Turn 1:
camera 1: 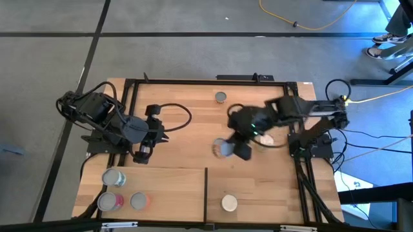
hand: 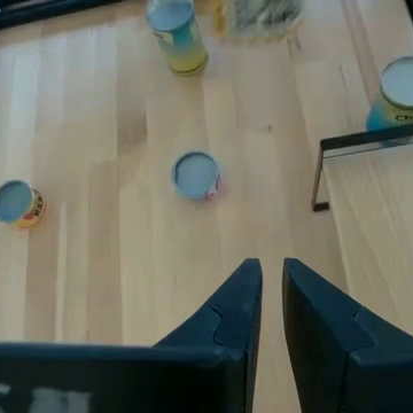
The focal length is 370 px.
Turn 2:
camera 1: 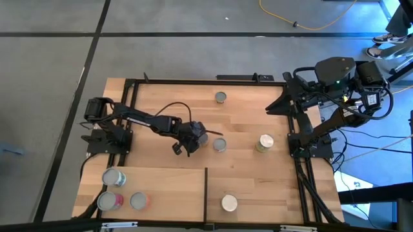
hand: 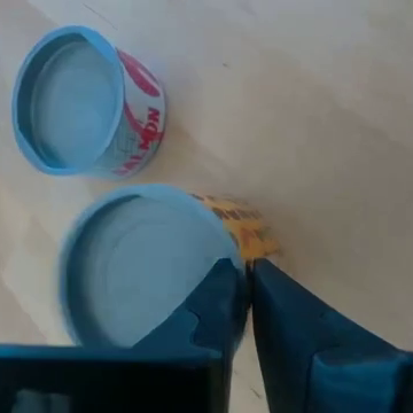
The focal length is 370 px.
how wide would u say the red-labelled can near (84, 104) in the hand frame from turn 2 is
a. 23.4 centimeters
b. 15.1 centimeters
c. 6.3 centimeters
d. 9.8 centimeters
c. 6.3 centimeters
